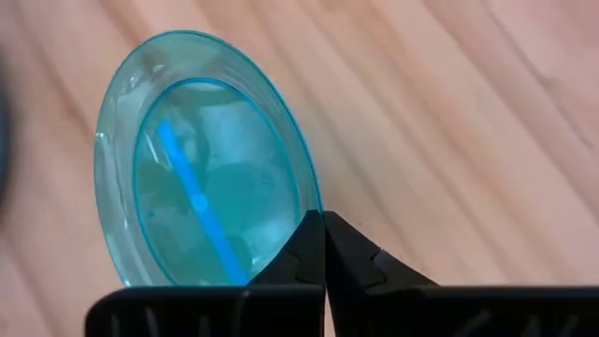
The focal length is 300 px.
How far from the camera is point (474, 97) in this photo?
7.04 inches

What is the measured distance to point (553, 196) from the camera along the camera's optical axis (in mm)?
170

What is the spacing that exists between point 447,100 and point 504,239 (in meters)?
0.088

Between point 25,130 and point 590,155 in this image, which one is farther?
point 25,130

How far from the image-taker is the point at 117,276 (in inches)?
9.76

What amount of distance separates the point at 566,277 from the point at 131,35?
0.338m

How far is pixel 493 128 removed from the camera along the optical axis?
177 millimetres

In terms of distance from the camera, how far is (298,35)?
0.205 meters

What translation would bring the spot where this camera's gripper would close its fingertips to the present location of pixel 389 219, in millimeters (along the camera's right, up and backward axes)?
(48, -13, -84)

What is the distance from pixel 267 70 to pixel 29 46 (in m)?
0.228

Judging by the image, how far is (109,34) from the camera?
0.805 ft

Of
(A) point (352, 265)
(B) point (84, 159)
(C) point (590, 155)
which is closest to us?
(A) point (352, 265)

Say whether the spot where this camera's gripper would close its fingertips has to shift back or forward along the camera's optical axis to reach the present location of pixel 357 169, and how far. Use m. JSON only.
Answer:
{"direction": "forward", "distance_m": 0.088}

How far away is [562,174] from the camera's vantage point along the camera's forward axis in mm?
169

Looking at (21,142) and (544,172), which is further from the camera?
(21,142)

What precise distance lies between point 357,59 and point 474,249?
13.8 centimetres

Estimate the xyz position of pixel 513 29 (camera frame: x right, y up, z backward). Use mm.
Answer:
(124, 81, -173)

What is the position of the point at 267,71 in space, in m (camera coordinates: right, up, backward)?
(-0.021, 0.069, -0.211)

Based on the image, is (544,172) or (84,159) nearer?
(544,172)

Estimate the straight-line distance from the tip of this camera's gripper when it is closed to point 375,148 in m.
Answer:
0.099

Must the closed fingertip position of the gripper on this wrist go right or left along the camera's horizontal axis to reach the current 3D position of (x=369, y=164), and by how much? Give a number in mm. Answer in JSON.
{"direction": "right", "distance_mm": 35}

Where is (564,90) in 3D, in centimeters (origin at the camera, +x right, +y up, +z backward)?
(14.9, 4.5, -16.7)

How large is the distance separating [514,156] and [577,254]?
6.3 cm

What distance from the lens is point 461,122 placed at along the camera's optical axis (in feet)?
0.594

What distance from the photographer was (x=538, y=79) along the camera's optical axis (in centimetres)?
17.0

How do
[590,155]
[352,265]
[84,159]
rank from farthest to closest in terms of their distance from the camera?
1. [84,159]
2. [590,155]
3. [352,265]

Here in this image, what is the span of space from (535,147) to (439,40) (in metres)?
0.083
